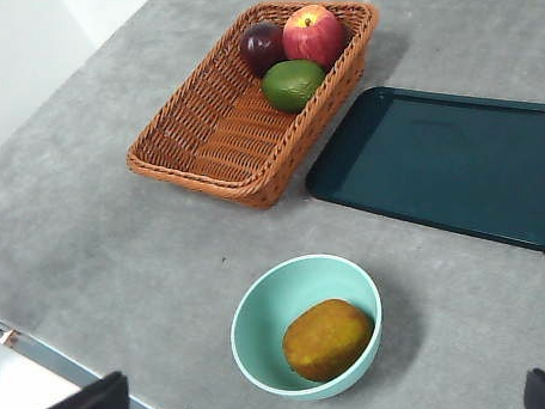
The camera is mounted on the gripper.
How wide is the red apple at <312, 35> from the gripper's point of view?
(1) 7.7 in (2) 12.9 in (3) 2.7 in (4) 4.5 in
(3) 2.7 in
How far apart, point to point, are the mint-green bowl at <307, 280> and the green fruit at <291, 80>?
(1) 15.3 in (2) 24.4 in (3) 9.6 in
(3) 9.6 in
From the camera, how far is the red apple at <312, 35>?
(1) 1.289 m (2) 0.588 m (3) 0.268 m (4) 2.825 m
(2) 0.588 m
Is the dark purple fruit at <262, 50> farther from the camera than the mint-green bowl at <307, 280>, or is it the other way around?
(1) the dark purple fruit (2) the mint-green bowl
(1) the dark purple fruit
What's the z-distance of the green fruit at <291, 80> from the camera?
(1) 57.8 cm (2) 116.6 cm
(1) 57.8 cm
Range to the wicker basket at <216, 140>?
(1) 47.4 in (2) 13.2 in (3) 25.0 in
(3) 25.0 in
